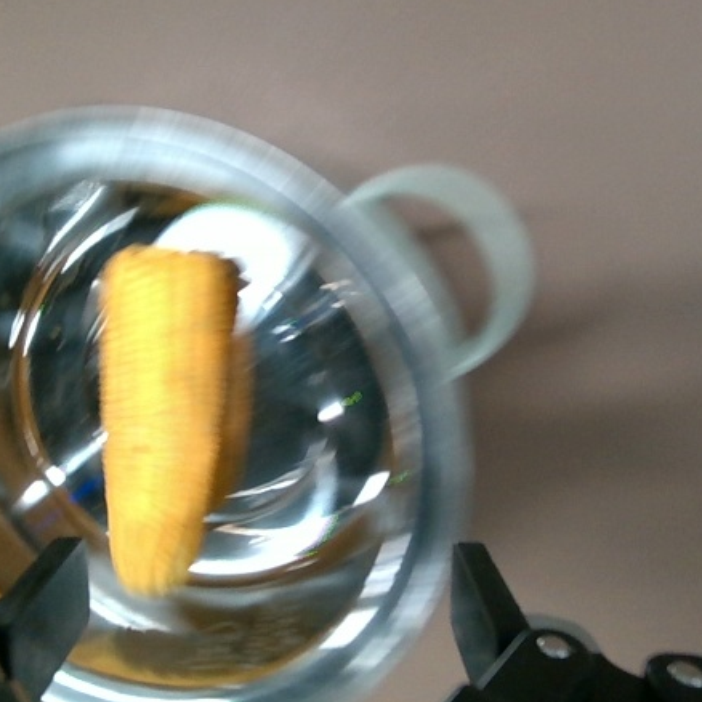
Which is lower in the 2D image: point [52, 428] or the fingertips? The fingertips
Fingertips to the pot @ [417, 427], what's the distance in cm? 7.3 cm
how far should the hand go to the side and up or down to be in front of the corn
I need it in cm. Left: 4.5 cm / up: 2.0 cm
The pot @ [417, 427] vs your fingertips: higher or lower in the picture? Higher
